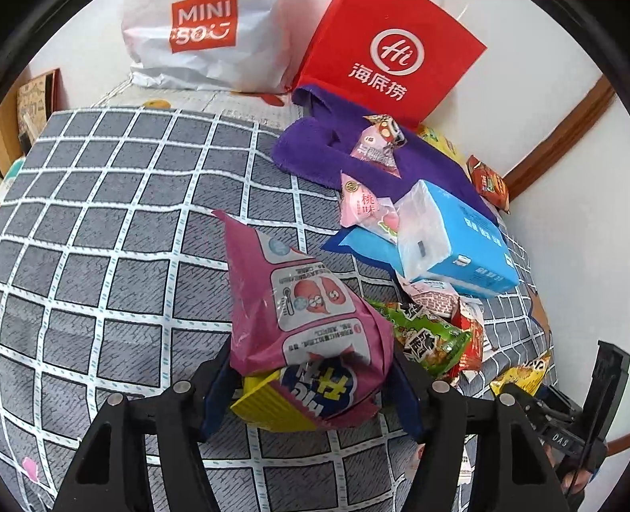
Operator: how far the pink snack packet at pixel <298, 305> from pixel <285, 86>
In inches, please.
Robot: 15.6 in
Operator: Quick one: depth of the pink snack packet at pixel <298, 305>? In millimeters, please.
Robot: 83 mm
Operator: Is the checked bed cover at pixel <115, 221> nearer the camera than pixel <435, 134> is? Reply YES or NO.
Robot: YES
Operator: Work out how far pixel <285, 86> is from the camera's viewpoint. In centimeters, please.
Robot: 33.8 cm
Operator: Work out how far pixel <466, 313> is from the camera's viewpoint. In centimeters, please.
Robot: 15.1 cm
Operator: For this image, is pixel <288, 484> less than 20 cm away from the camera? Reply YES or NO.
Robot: YES
